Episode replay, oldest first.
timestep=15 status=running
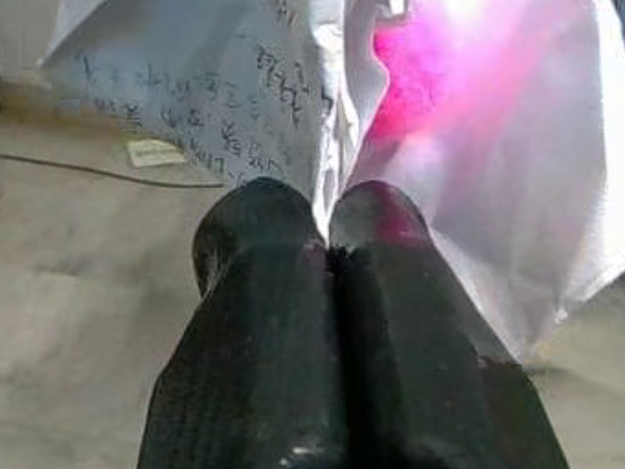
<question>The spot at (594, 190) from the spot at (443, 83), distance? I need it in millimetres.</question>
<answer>approximately 27 millimeters</answer>
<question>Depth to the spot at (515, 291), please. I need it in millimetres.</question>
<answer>approximately 116 millimeters</answer>
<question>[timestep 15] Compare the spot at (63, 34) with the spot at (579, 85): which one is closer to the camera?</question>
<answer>the spot at (579, 85)</answer>
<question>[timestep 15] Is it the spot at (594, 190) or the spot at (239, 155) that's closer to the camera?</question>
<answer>the spot at (594, 190)</answer>
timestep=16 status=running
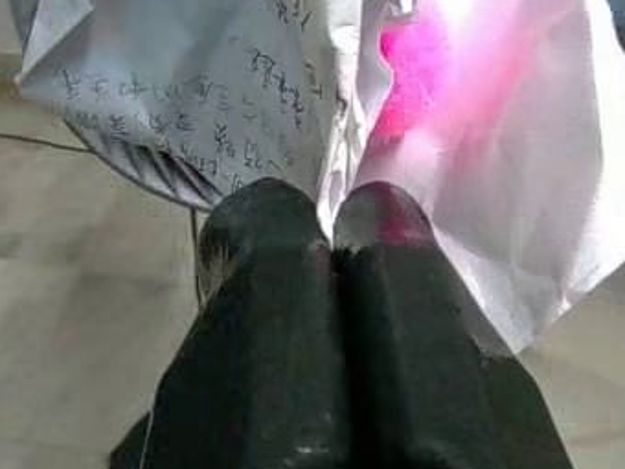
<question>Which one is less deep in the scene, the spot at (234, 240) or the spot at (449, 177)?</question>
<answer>the spot at (234, 240)</answer>
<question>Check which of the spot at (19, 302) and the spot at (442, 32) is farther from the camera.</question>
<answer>the spot at (19, 302)</answer>
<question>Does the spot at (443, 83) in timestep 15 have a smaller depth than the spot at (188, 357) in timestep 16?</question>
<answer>no</answer>
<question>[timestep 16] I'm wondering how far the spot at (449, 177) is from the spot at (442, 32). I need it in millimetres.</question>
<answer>approximately 22 millimeters</answer>
